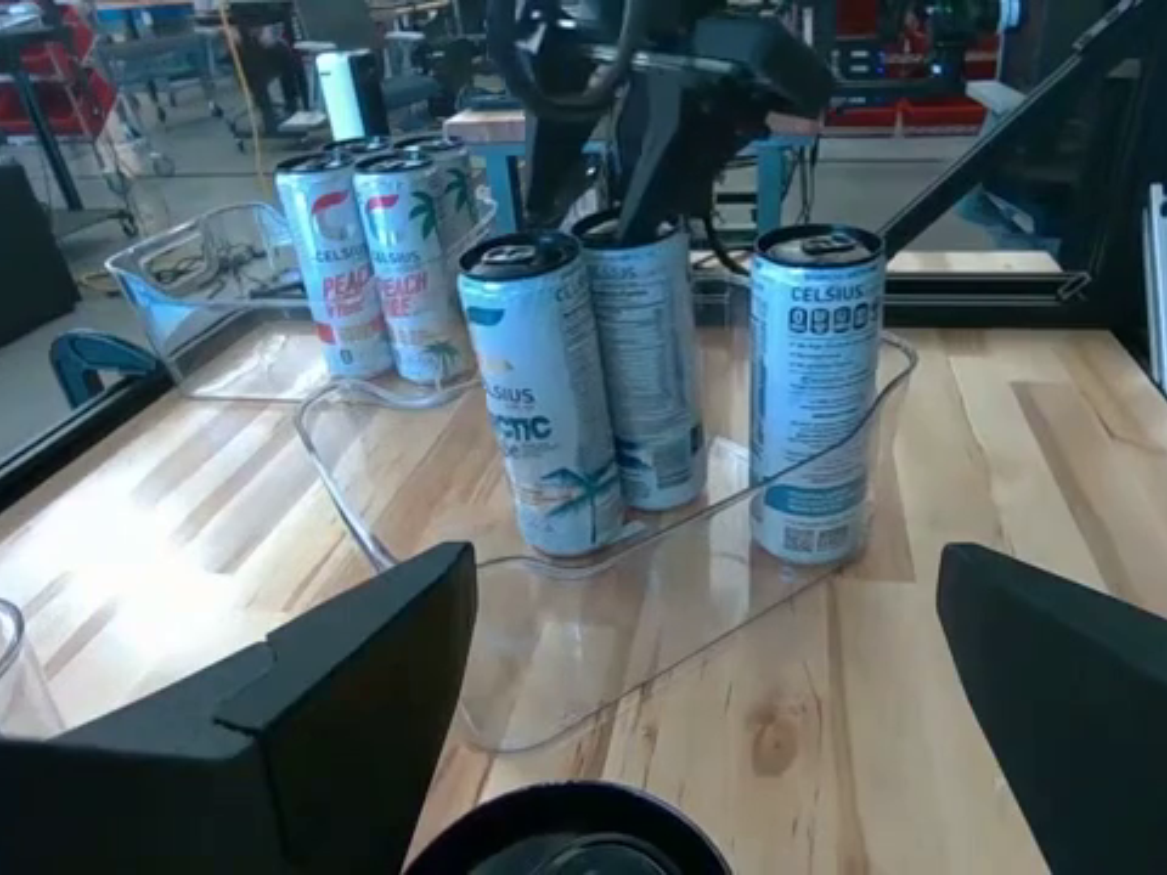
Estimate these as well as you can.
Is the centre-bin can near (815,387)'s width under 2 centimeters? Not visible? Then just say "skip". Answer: no
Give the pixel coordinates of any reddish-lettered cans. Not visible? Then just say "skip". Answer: (385,263)
